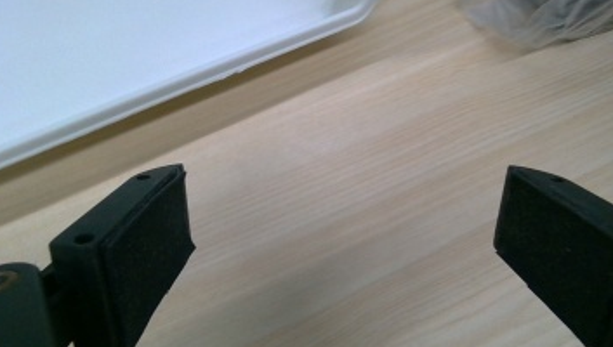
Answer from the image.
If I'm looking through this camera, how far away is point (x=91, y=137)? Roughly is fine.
Roughly 0.17 m.
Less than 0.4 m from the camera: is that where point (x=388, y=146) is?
Yes.
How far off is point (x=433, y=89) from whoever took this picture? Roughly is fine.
Roughly 0.19 m.
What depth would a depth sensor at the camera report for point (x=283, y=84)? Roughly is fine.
Roughly 0.18 m.
